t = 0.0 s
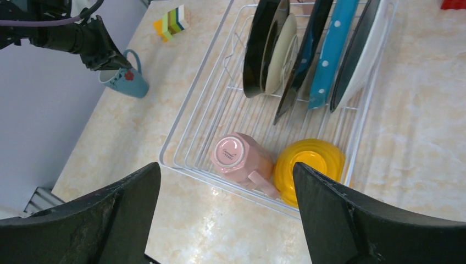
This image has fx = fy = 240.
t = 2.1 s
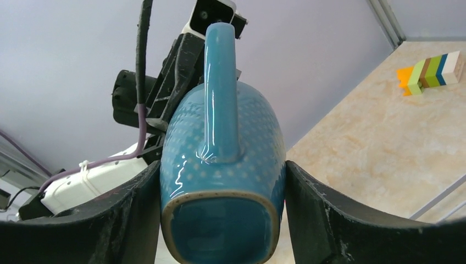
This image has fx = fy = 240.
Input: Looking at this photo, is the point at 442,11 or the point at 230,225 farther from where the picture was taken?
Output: the point at 442,11
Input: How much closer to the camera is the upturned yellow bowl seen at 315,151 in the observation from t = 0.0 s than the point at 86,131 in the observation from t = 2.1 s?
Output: 28.9 centimeters
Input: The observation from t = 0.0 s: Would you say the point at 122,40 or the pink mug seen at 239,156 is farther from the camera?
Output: the point at 122,40
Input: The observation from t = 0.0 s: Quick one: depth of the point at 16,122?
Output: 63.2 centimeters
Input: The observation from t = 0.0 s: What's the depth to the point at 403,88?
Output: 41.7 centimeters
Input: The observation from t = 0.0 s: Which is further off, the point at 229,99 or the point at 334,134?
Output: the point at 229,99
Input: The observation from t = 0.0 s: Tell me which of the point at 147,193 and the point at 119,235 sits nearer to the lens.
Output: the point at 119,235
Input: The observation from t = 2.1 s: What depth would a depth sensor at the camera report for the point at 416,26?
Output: 64.0 centimeters
